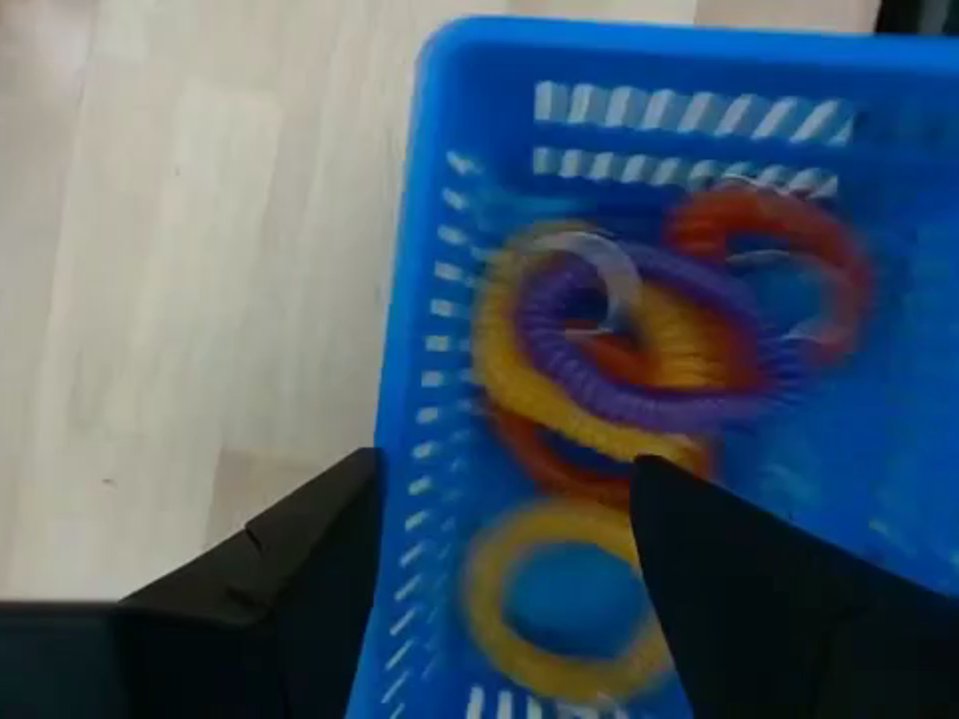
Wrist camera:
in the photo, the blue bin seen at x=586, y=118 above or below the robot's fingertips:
above
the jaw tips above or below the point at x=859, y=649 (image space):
above
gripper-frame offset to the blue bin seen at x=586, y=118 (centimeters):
1.8 right / 5.8 up / 4.2 forward
